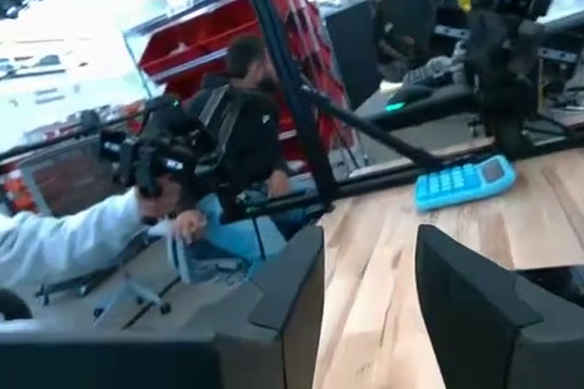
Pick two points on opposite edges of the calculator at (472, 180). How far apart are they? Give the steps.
Actual size ≈ 15.5 cm
Opposite edges: (415, 195), (514, 170)
Apparent size = √((514 - 415)² + (195 - 170)²) = 102 px
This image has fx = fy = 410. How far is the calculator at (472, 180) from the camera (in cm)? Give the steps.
Distance from the camera = focal length × actual size / apparent size = 410 × 15.5 / 102 = 62.3 cm
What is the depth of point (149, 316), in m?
2.435
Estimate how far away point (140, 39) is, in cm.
410.2
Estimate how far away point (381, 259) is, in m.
0.549
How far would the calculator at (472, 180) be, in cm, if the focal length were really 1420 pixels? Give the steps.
Distance from the camera = focal length × actual size / apparent size = 1420 × 15.5 / 102 = 215.8 cm
